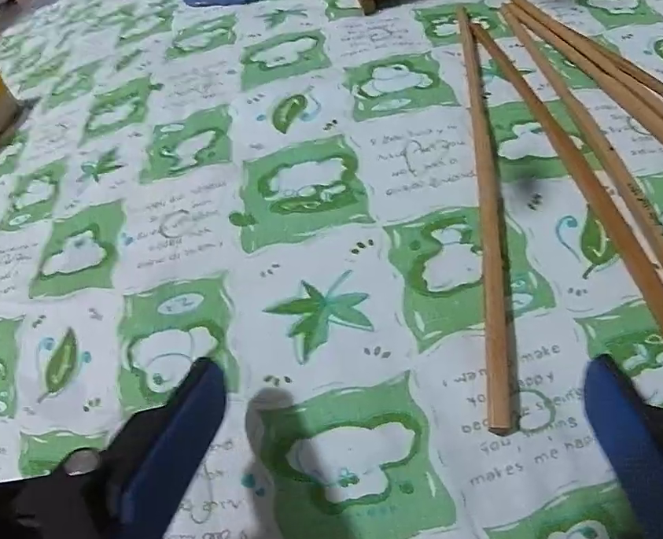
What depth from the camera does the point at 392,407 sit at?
0.408 feet

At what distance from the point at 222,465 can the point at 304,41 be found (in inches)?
7.90

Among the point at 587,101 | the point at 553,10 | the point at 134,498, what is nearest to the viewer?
the point at 134,498

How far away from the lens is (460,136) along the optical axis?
17.3 centimetres

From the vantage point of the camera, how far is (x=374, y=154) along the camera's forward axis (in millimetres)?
175

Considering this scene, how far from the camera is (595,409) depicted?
3.83 inches

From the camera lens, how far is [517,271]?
138 mm

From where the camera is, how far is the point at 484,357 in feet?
0.414

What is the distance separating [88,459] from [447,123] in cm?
16.3

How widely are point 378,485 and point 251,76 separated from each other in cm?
18.9

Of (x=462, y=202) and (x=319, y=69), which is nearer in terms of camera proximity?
(x=462, y=202)

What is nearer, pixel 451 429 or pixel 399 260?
pixel 451 429

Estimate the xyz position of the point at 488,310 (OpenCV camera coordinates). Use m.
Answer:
(0.044, 0.012, 0.131)

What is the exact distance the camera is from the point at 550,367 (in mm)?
120

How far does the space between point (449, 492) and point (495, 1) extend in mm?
241

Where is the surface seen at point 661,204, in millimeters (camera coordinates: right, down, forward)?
(114, -21, 139)

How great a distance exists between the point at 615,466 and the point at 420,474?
1.89 inches

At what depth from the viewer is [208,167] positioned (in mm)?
189

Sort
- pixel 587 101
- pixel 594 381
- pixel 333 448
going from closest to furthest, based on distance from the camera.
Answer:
pixel 594 381, pixel 333 448, pixel 587 101

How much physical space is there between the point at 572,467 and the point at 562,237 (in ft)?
0.238

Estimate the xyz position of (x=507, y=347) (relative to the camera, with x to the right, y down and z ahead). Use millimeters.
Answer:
(48, 22, 126)

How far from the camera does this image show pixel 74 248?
0.182 metres

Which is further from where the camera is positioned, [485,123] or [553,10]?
[553,10]
